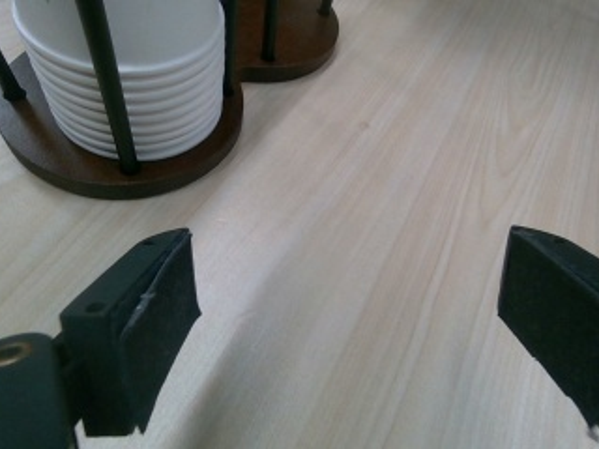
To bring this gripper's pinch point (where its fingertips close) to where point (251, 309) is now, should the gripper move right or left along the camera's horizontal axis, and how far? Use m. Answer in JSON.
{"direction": "left", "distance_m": 0.031}

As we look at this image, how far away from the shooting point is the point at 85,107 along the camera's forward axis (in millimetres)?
150

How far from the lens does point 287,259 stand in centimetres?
17.1

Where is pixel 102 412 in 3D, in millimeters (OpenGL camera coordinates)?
(-33, -32, -68)

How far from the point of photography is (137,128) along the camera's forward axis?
0.155m

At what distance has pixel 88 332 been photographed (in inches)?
2.52

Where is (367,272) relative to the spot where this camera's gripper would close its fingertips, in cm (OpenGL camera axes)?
(1.7, -1.3, -6.2)

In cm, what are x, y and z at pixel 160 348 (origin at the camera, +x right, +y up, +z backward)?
(-2.7, -2.5, -8.0)

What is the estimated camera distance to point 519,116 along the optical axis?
254 millimetres

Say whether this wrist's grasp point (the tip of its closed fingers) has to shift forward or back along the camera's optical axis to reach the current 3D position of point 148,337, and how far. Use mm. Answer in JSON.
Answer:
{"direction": "back", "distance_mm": 38}

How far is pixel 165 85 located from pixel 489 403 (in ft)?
0.554

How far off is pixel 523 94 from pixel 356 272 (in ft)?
0.629

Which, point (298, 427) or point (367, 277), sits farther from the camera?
point (367, 277)

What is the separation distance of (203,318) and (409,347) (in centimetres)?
8.1

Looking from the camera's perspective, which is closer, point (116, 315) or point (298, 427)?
point (116, 315)

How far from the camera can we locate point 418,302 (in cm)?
17.1

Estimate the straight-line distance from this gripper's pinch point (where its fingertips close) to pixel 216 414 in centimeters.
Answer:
7.2

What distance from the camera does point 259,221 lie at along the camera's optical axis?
17.9 cm

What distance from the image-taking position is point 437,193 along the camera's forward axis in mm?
206

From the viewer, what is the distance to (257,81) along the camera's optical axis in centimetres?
22.6

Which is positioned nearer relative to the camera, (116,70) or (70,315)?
(70,315)

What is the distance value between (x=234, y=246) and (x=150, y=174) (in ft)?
0.149

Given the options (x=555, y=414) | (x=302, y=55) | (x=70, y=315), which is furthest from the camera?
(x=302, y=55)

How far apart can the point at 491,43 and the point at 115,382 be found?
328 mm

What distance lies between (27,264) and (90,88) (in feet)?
0.226

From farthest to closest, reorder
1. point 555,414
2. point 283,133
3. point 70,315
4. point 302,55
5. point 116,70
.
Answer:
1. point 302,55
2. point 283,133
3. point 555,414
4. point 116,70
5. point 70,315

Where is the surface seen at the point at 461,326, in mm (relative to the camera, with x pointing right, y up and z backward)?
(68, -43, -168)
